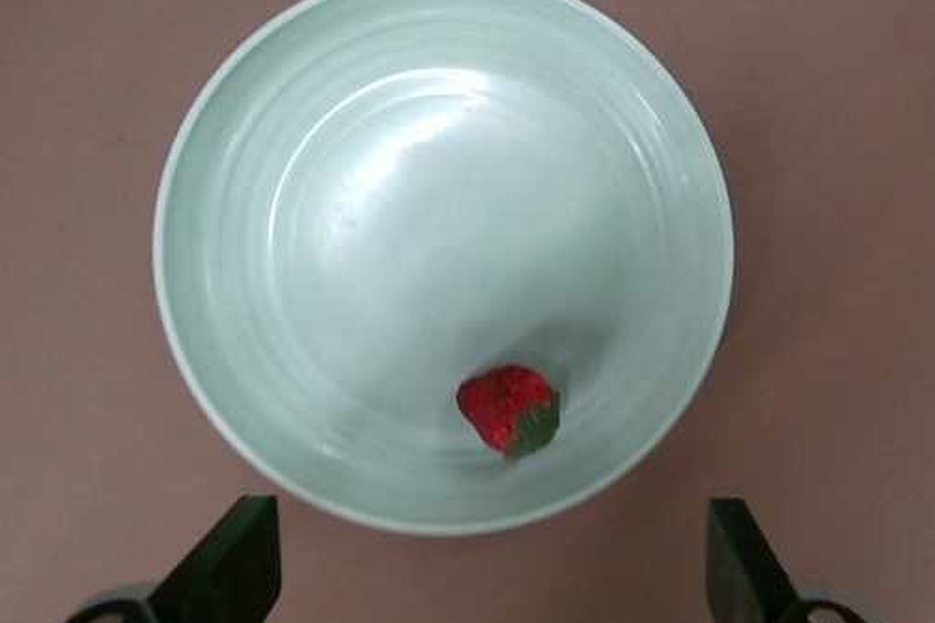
Placing ten identical items end to end, which would make the shorter row: ten of the small red strawberry at (508, 403) or the pale mint-green plate at (443, 179)? Answer: the small red strawberry
The left gripper takes the pale mint-green plate at (443, 179) and the right gripper takes the small red strawberry at (508, 403), both held across their width. Which gripper is closed further, right arm or left arm? Answer: right arm
